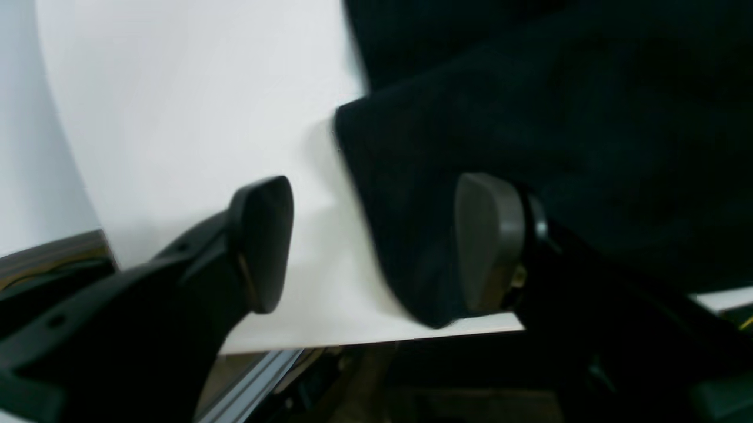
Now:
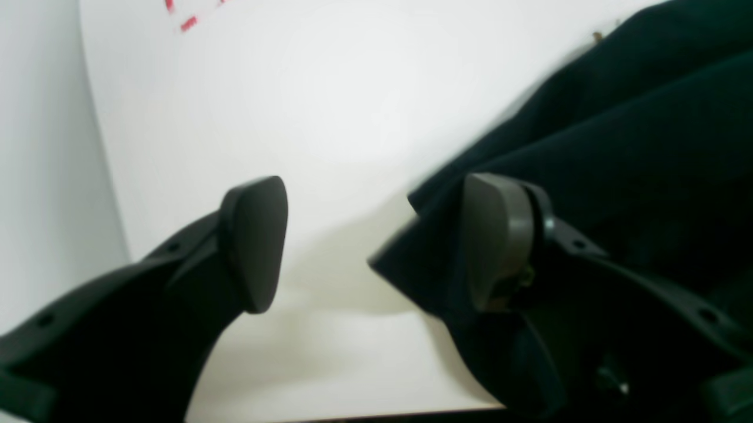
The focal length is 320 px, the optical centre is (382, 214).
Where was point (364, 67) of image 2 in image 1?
out of view
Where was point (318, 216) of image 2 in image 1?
[302, 102]
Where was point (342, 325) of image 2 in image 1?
[337, 237]
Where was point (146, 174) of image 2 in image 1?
[76, 59]
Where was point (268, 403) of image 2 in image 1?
[257, 325]
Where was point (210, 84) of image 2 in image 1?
out of view
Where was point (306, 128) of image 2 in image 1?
out of view
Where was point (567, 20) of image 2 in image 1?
out of view
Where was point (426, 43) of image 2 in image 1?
out of view
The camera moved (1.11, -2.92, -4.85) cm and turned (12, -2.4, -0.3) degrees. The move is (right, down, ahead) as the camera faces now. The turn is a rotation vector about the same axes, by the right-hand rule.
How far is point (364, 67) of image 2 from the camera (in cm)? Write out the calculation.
Match in image 1: out of view, so can't triangulate
Depth by eye ≈ 23.6 cm
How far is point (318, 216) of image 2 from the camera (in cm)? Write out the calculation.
Match in image 1: (302, 102)
Lens distortion: small
Without the rotation = (302, 102) rotated by (-12, 2.4, 0.3) degrees = (320, 173)
Disparity in y = 173 − 216 = -43 px
Pixels from centre = 173 − 214 = -41 px
Depth = (focal length × move down − pixels from centre × move ahead) ÷ disparity = (320 × (-2.92) − (-41) × (-4.85)) ÷ (-43) = (-934.4 − 198.85) ÷ (-43) = -1133.25 ÷ (-43) = 26.4 cm
